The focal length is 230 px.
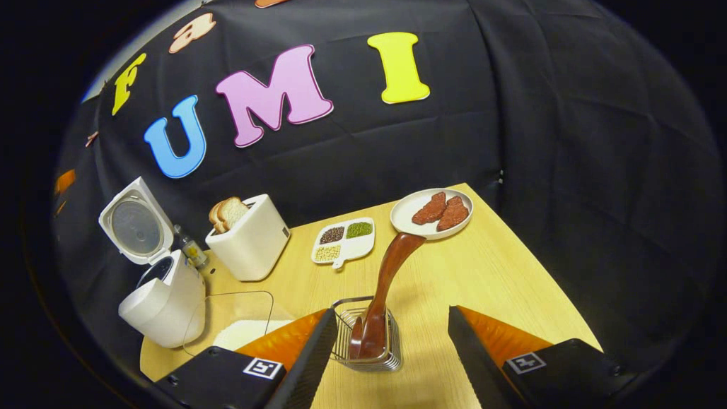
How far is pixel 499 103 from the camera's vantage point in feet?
2.056

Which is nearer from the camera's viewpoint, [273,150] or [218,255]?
[218,255]

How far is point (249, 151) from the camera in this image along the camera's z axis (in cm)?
67.8

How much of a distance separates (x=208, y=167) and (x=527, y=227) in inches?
48.48

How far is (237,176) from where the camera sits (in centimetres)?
71.6

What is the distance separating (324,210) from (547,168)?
2.544 feet

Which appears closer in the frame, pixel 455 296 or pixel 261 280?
pixel 455 296

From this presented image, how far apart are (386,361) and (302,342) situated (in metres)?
0.163

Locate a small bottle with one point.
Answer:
(190, 247)

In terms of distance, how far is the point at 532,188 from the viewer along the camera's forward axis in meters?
0.628

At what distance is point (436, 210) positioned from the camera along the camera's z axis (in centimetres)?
51.0

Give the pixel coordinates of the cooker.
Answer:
(165, 303)

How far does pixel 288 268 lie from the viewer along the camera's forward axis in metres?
0.523

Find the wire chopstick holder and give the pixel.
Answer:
(368,348)

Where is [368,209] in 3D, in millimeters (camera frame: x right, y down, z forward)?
(13, 16, 657)

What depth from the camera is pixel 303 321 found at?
4.65 inches

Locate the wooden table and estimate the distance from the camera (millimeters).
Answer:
[501, 285], 286 millimeters

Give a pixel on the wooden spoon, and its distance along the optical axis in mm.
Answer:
(389, 270), 231 mm

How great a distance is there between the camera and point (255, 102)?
600 mm

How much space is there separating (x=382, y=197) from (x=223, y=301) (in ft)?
1.980

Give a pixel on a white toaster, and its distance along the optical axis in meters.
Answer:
(254, 241), 0.500 meters

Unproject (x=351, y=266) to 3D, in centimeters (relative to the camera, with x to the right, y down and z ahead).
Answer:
(-2.6, 14.6, 45.9)
